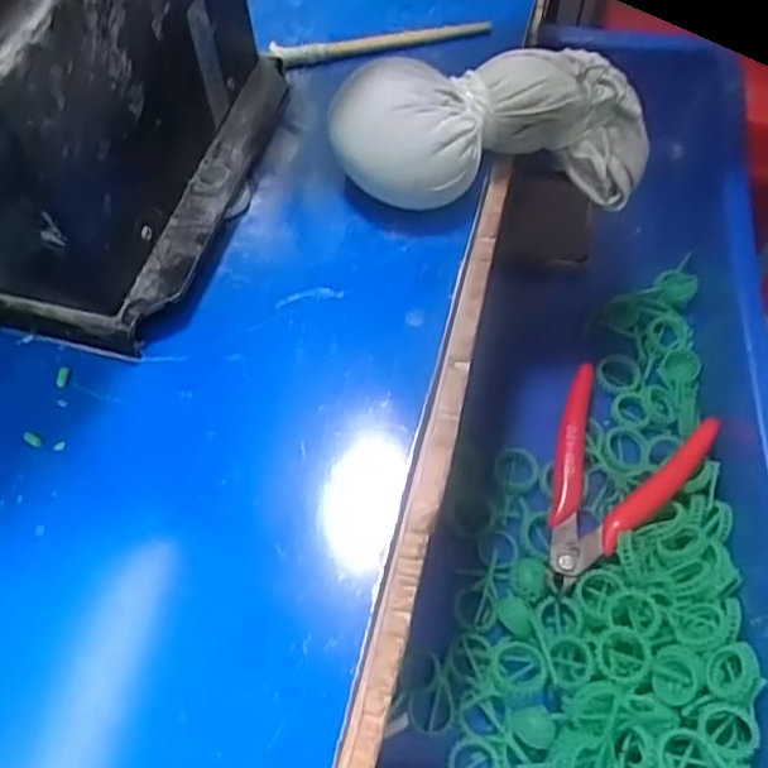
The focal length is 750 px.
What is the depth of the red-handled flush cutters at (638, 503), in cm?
37.5
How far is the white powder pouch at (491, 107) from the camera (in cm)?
30.3
